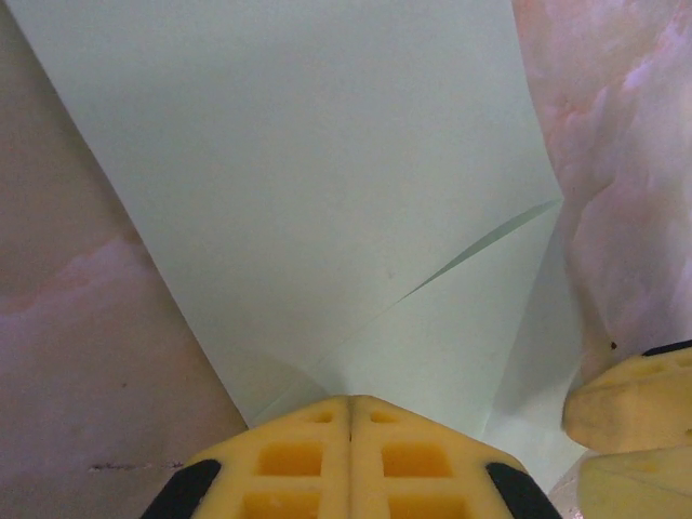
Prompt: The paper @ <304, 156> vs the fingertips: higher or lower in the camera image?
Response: higher

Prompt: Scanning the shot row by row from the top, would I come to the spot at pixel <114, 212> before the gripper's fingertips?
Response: yes

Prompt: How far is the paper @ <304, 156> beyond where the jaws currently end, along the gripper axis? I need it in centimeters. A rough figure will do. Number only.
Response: 1

